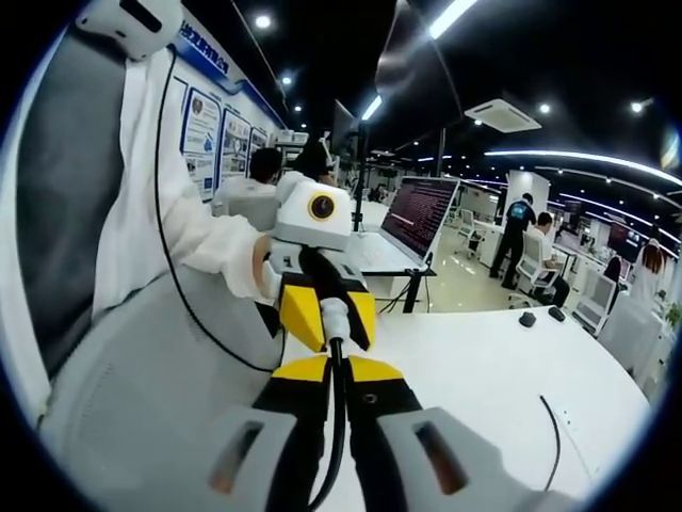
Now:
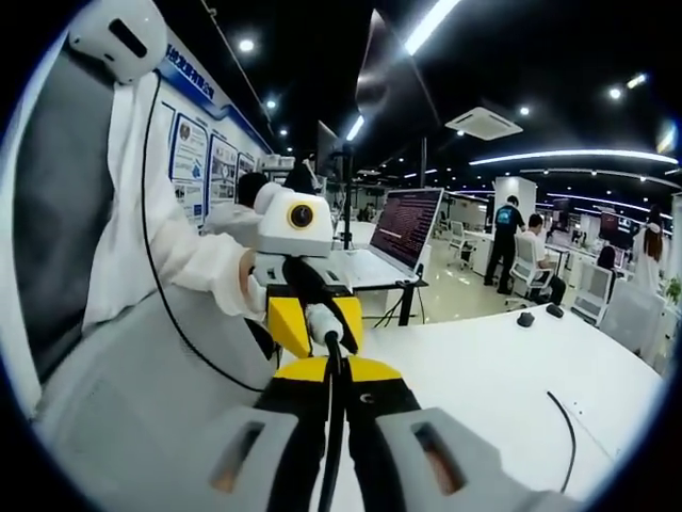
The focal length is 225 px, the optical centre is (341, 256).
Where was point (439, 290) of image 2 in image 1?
[445, 277]
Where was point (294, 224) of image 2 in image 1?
[314, 215]
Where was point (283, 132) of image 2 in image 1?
[298, 108]
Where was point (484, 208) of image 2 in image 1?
[495, 199]
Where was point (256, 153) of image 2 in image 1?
[269, 127]
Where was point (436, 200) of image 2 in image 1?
[451, 190]
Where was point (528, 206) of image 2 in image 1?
[540, 204]
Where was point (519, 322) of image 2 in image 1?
[521, 321]
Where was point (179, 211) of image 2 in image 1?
[192, 190]
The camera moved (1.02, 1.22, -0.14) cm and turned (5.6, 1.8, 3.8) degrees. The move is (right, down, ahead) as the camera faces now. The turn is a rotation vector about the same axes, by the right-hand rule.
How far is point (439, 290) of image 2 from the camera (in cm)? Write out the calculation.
In image 1: (445, 277)
Lens distortion: too large to triangulate
Estimated depth ≈ 295.9 cm
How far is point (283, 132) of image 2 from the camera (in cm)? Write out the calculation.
In image 1: (298, 108)
Lens distortion: too large to triangulate
Estimated depth ≈ 409.6 cm
